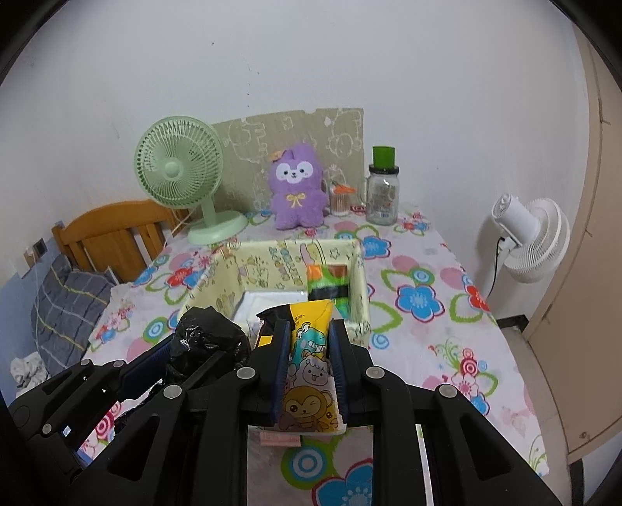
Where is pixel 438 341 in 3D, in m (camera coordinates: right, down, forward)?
(0.176, 0.101, 0.279)

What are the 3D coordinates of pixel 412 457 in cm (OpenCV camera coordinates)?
(2.5, 4.7, 4.0)

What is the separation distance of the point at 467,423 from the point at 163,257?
636mm

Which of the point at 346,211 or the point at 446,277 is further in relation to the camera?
the point at 346,211

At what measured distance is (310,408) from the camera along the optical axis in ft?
0.321

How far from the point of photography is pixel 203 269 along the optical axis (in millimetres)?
472

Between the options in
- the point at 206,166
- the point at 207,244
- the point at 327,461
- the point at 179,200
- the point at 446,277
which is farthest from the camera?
the point at 207,244

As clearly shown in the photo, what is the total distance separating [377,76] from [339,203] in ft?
1.225

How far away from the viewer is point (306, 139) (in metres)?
0.579

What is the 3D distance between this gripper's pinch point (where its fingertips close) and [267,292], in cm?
25.3

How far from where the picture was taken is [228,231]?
578mm

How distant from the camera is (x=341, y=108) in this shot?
52.3 centimetres

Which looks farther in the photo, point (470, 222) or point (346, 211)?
point (470, 222)

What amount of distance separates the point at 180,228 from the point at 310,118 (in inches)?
20.24

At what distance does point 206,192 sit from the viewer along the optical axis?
1.572ft

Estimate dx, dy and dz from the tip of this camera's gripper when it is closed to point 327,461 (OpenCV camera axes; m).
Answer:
(0.017, 0.155, 0.048)

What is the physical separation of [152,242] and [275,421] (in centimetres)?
89.0

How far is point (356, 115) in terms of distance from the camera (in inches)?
20.94

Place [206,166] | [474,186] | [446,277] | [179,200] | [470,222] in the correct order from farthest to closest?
[470,222]
[474,186]
[179,200]
[206,166]
[446,277]

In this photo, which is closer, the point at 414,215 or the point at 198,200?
the point at 198,200

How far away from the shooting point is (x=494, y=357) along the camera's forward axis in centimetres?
23.7

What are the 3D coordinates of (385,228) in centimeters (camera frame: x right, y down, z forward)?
(18.2, -9.1, 54.5)

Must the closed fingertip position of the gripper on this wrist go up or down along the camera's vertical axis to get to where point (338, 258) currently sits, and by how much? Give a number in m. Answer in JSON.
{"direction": "up", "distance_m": 0.047}

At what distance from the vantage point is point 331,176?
63.5 centimetres

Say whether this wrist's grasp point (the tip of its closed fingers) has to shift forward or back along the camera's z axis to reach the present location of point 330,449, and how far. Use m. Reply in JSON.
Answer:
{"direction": "forward", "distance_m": 0.058}

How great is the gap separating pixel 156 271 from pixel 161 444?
54.5cm

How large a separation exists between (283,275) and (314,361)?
0.252 meters
